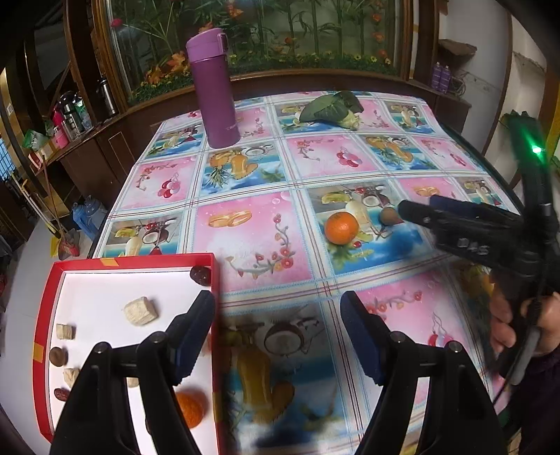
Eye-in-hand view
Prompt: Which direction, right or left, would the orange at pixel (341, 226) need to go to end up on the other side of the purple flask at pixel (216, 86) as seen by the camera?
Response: left

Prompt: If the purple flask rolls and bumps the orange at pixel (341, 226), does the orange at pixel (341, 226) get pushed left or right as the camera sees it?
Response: right

